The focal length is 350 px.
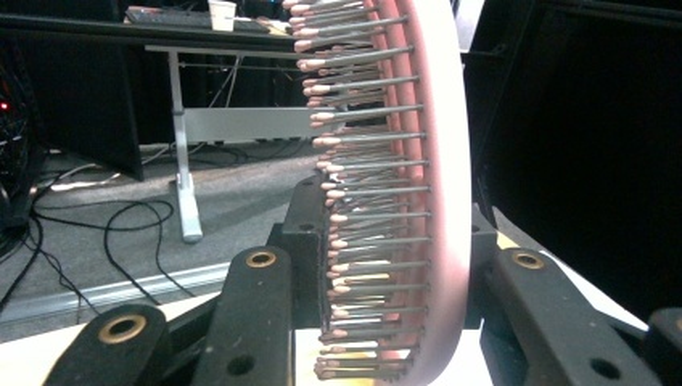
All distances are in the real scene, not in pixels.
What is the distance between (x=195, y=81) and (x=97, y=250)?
0.825m

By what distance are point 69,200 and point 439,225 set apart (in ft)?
5.891

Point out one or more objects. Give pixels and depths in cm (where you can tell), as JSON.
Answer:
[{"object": "hairbrush", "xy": [410, 184]}, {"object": "metal stand", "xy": [182, 155], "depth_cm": 149.9}]

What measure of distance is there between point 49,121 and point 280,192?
104.2 centimetres

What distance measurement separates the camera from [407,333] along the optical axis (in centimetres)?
8.4

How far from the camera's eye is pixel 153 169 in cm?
173.3

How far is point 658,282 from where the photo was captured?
3.188 ft

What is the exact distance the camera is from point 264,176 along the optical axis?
6.088 feet

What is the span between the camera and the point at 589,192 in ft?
3.773

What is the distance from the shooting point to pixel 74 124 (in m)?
1.447

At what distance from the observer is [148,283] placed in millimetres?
1162

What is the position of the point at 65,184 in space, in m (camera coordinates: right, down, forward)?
(-1.218, -0.042, 1.529)

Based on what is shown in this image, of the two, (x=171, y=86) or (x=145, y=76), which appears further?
(x=145, y=76)

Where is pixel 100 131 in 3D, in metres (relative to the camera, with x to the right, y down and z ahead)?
(-0.973, -0.253, 1.401)

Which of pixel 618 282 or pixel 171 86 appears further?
pixel 171 86

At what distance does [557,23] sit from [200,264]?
1.517m

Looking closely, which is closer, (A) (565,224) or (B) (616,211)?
(B) (616,211)

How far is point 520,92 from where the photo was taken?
1341mm
